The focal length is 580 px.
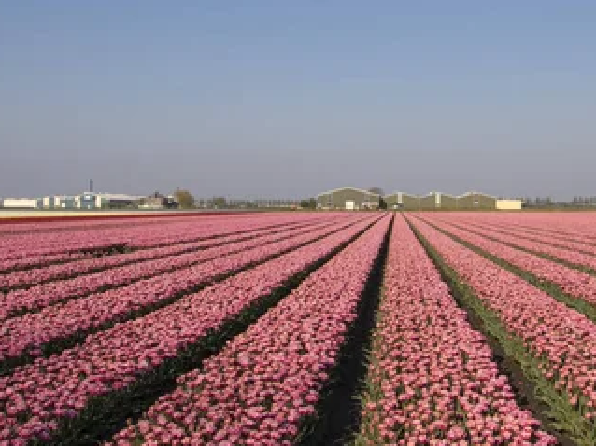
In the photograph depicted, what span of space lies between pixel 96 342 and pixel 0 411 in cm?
296

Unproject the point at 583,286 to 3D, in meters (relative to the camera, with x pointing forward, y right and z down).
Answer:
(14.08, 7.28, 1.65)

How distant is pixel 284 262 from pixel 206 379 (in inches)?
475

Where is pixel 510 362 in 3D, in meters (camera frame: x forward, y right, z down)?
(9.42, 3.54, 2.33)

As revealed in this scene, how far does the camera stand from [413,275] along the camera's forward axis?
16.9 metres

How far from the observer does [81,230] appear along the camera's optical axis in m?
42.4

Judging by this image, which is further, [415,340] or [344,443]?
[415,340]

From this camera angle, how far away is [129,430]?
6.30 meters

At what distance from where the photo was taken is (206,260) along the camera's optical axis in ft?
73.1

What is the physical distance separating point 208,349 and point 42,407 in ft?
11.6

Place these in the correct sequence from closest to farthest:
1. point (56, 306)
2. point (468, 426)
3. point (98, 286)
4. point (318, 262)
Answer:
point (468, 426) → point (56, 306) → point (98, 286) → point (318, 262)

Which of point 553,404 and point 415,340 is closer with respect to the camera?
point 553,404

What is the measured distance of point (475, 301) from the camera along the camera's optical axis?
13698 mm

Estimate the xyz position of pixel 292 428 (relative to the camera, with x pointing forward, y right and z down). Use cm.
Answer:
(605, -2, 204)

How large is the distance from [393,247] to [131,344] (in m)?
19.5

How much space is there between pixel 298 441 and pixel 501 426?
207cm

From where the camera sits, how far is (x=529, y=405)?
7440mm

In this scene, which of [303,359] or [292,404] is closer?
[292,404]

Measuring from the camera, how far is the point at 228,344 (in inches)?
387

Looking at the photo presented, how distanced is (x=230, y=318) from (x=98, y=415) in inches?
174

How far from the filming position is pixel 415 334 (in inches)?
385

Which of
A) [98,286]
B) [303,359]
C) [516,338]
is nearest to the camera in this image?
[303,359]

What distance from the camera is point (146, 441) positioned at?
5950 mm
